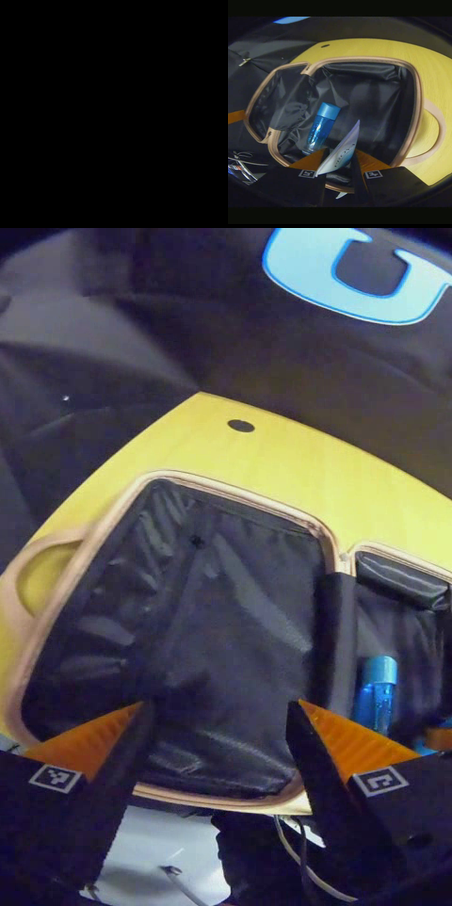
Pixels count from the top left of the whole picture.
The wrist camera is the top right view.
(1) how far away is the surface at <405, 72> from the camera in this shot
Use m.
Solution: I'd estimate 0.139 meters.
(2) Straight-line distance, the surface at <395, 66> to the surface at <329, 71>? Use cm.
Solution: 16.4 centimeters
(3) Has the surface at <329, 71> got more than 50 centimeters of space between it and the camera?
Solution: Nope
